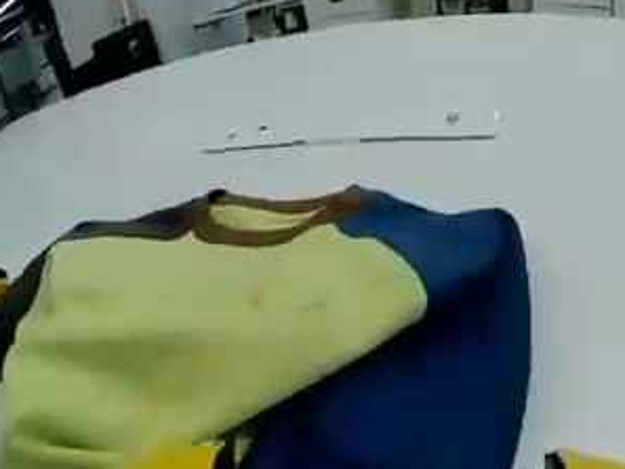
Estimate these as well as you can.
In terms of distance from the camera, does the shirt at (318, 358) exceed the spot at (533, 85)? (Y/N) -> N
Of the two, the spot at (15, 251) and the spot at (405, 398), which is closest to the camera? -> the spot at (405, 398)
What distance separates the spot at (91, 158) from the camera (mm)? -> 591 mm
